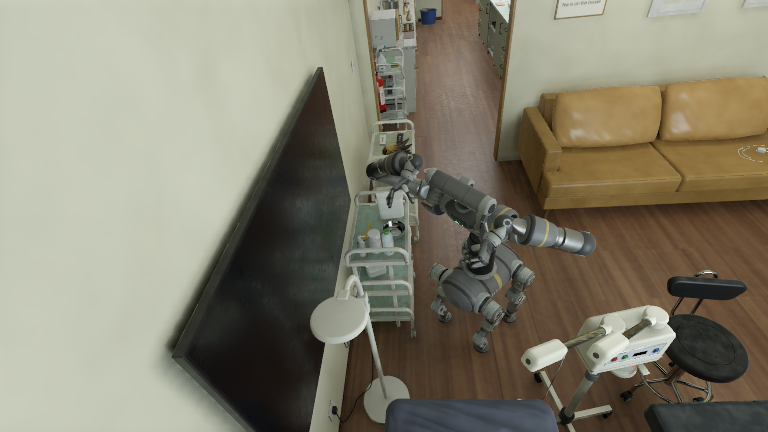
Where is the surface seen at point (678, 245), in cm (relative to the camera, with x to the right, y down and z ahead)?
(231.0, 23.1, 283.5)

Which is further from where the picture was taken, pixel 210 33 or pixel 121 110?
pixel 210 33

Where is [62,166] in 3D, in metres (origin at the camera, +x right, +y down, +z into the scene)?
(-0.475, -0.073, 0.534)

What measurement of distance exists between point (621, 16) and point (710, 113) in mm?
1083

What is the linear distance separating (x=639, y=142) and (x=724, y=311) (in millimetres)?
1465

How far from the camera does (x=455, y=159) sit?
4.04m

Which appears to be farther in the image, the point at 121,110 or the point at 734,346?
the point at 734,346

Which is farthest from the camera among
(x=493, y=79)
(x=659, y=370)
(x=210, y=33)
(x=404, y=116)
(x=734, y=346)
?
(x=493, y=79)

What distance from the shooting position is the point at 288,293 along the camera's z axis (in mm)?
1236

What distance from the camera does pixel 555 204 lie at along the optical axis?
304.6 centimetres

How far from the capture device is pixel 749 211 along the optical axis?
3.02 metres

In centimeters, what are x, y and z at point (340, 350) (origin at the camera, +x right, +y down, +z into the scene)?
(-26.1, 80.8, 217.3)

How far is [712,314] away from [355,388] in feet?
7.84

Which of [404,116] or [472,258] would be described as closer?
[472,258]

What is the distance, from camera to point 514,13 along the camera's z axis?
2974 millimetres

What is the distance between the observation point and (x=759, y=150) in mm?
2904

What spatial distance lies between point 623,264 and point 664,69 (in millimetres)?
1857

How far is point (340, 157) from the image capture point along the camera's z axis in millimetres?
2147

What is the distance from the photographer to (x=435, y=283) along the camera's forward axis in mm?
2807

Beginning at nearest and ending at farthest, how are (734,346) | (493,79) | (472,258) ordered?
1. (472,258)
2. (734,346)
3. (493,79)

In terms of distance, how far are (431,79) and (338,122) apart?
12.712 feet

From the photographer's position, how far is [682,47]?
308.7cm

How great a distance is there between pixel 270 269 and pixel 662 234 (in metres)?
3.19
